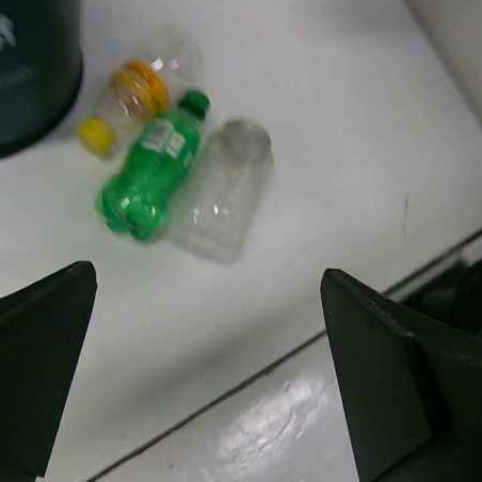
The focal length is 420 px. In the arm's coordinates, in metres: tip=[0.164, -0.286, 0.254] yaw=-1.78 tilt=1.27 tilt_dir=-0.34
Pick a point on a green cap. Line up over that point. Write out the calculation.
Green cap: at (195, 102)
Spot straight below the gripper: (109, 341)
Offset right in the image ≈ 0.054 m
Offset up in the image ≈ 0.226 m
Image right, in the arm's axes = (cos(yaw), sin(yaw)) = (cos(-1.78), sin(-1.78)) = (-0.208, -0.978)
Image up, in the arm's axes = (-sin(yaw), cos(yaw)) = (0.978, -0.208)
Move = offset right * image right + offset up * image up = 0.054 * (-0.208, -0.978) + 0.226 * (0.978, -0.208) = (0.210, -0.100) m
Target = tip + move = (0.164, -0.286) + (0.210, -0.100) = (0.374, -0.386) m
Distance to move = sqrt(0.210^2 + (-0.100)^2) = 0.233 m
Lined up before moving (within 0.02 m)? 0.233 >= 0.02, so no
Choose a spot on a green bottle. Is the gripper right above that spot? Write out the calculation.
Green bottle: at (135, 196)
Spot straight below the gripper: (109, 341)
Offset right in the image ≈ 0.003 m
Offset up in the image ≈ 0.114 m
Image right, in the arm's axes = (cos(yaw), sin(yaw)) = (cos(-1.78), sin(-1.78)) = (-0.208, -0.978)
Image up, in the arm's axes = (-sin(yaw), cos(yaw)) = (0.978, -0.208)
Move = offset right * image right + offset up * image up = 0.003 * (-0.208, -0.978) + 0.114 * (0.978, -0.208) = (0.111, -0.027) m
Target = tip + move = (0.164, -0.286) + (0.111, -0.027) = (0.275, -0.313) m
Distance to move = sqrt(0.111^2 + (-0.027)^2) = 0.114 m
Lined up (within 0.02 m)? 0.114 >= 0.02, so no
